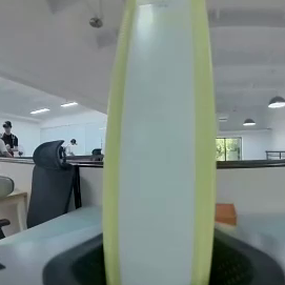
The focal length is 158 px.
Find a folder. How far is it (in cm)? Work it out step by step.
Location: (156, 141)
Opposite edges: (103, 189), (215, 192)
Span in the image = √((215 − 103)² + (192 − 189)²) = 112 px
Real span ≈ 4.3 cm
Depth = focal length × real span / span in the image = 158 × 4.3 / 112 = 6.1 cm
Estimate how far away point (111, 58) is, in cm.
378.4
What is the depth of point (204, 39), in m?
0.064
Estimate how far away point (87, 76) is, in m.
3.356
